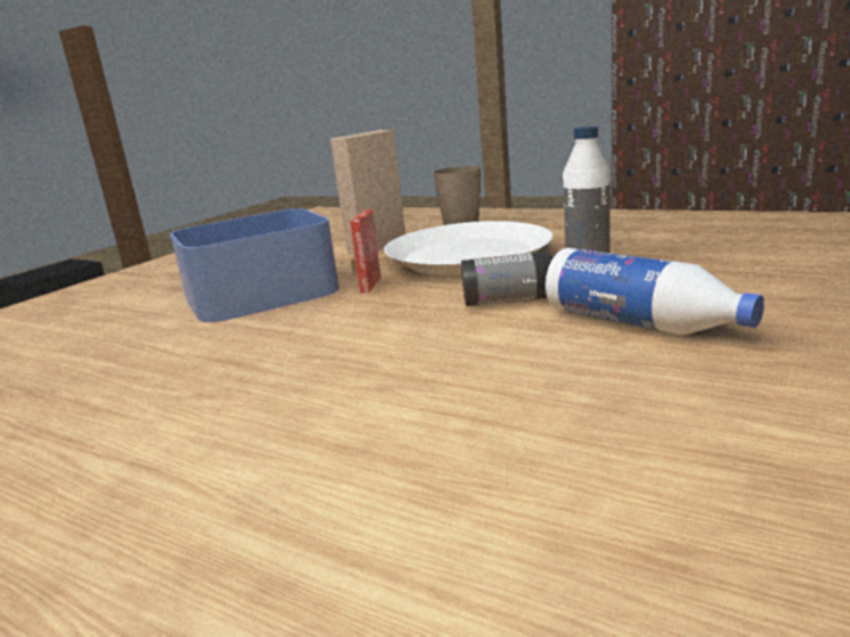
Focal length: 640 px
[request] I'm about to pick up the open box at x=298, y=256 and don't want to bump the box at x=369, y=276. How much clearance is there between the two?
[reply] 36 mm
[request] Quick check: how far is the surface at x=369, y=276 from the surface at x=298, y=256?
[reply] 97 mm
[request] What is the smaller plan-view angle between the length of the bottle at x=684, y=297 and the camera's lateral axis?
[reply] 46°
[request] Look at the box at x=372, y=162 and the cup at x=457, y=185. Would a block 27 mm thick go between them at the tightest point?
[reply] yes
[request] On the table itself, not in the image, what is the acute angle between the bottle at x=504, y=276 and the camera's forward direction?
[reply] 89°
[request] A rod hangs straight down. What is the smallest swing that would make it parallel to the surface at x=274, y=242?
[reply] 0°
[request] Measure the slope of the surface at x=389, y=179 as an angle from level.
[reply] 90°
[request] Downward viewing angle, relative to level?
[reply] 20°
